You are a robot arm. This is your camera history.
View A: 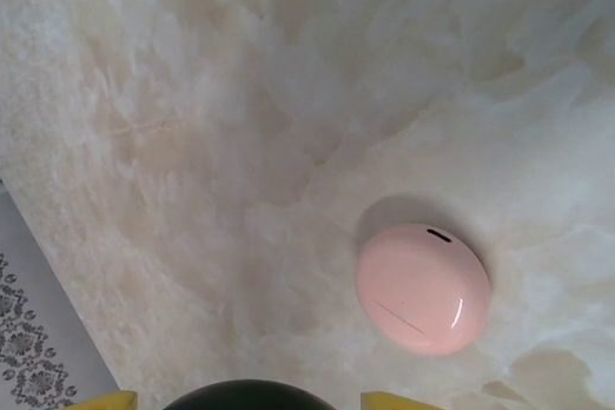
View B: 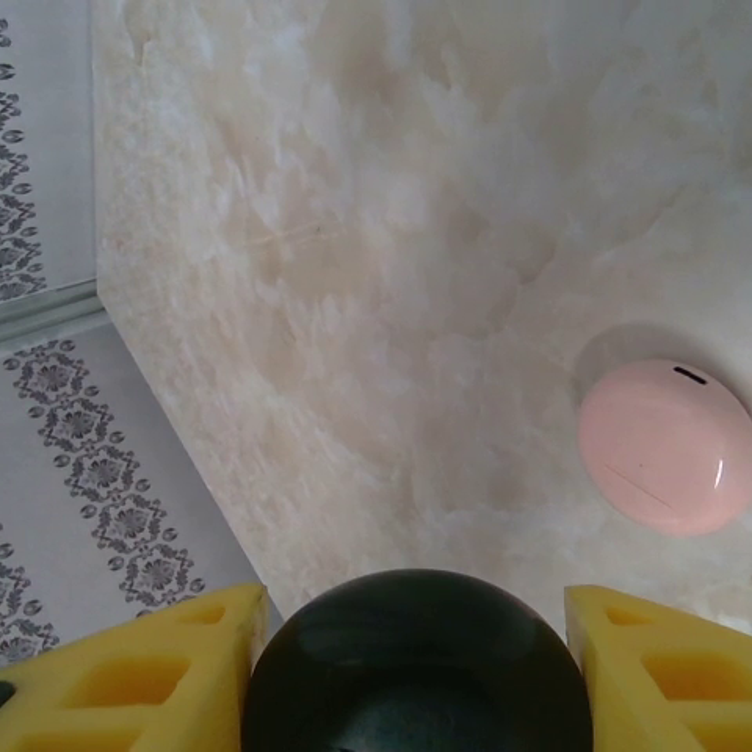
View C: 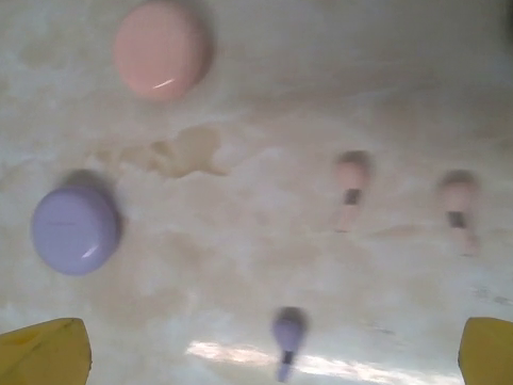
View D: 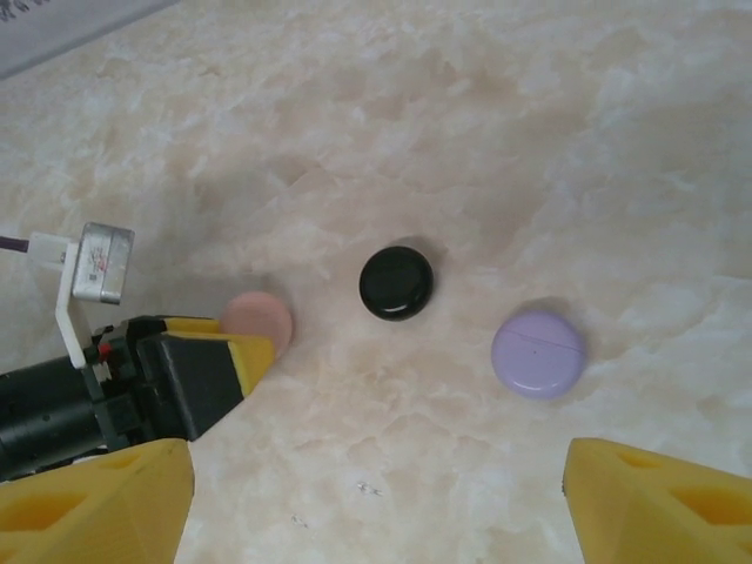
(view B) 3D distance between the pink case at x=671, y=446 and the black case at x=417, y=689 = 11 cm
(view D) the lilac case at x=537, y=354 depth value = 25 cm
